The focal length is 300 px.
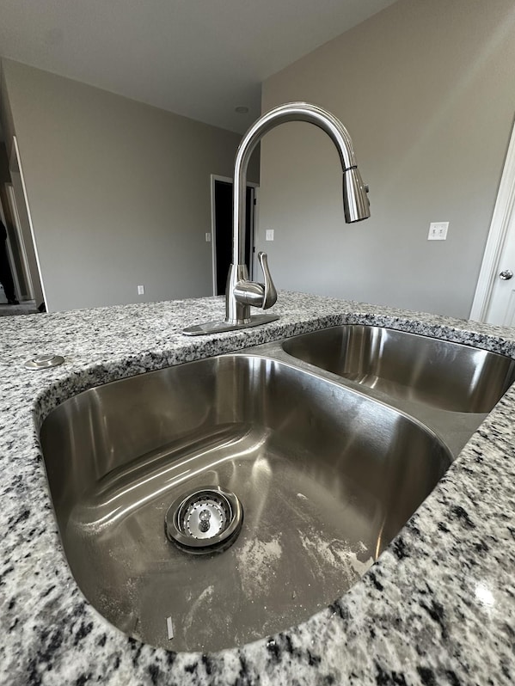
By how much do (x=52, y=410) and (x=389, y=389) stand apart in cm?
80

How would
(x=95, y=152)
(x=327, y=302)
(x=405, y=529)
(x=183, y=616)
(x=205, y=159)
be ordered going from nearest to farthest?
(x=405, y=529) < (x=183, y=616) < (x=327, y=302) < (x=95, y=152) < (x=205, y=159)

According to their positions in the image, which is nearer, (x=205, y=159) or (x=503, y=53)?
(x=503, y=53)

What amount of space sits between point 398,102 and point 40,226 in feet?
9.72

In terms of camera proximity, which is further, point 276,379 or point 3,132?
point 3,132

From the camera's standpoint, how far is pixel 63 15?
6.03 feet

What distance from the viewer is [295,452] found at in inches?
24.0

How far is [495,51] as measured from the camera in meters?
1.43

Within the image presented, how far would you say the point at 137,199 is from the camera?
125 inches

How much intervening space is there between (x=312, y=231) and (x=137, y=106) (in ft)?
7.51

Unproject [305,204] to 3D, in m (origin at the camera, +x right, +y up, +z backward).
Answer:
(0.40, 1.14, -2.40)

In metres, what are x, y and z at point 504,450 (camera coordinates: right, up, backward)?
(0.26, -0.11, -0.31)

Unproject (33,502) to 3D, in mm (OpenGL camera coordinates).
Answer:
(-173, -123, -234)

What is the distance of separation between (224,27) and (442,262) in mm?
2071

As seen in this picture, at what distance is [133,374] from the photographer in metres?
0.54

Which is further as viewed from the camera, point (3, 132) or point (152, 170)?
point (3, 132)

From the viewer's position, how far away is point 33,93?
2407 millimetres

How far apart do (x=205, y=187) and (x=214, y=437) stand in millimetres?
3752

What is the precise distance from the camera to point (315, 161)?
89.7 inches

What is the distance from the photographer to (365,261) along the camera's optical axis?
213cm

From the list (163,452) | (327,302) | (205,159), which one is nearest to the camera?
(163,452)

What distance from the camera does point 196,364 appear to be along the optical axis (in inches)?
23.9

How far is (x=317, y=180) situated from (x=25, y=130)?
7.97 ft
